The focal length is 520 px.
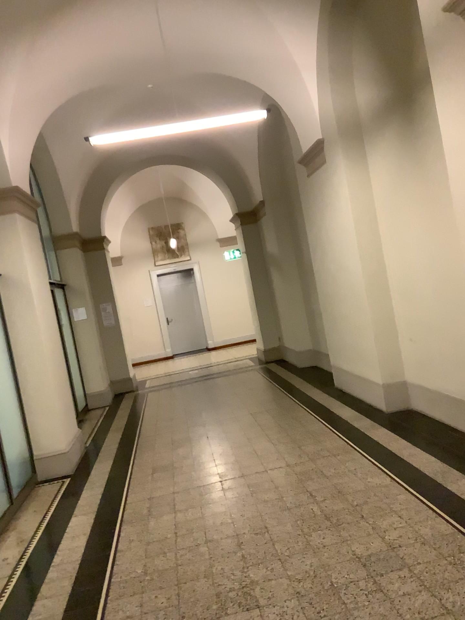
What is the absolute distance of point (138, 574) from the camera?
3061 millimetres

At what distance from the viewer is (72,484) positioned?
4.90 m

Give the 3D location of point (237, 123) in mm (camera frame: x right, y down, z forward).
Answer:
(50, -1508, 4336)

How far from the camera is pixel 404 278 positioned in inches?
191

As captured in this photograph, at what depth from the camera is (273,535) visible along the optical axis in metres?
3.23

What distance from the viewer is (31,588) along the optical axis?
3.13 metres

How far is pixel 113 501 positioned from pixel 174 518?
0.77 meters

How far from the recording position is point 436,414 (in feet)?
15.8

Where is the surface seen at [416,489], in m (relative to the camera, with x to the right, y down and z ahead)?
(1.25, 1.26, 3.49)

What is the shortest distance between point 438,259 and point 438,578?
8.52ft

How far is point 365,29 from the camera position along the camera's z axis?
4547mm

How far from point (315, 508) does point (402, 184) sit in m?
2.86

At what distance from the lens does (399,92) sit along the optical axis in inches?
171

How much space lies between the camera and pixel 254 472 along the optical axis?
4.34 meters

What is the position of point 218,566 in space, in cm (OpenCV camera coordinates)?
(-8, 152, 298)

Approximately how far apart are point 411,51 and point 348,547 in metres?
3.58
